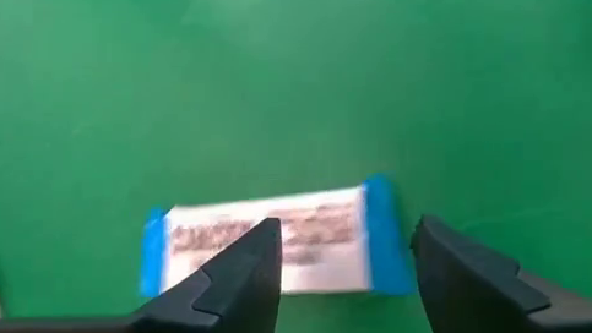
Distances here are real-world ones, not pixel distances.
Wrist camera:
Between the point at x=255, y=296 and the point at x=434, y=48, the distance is 0.10m.
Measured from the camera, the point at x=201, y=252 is 0.13m away.
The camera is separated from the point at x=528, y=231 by 0.11m.
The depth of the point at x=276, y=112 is 0.14m.
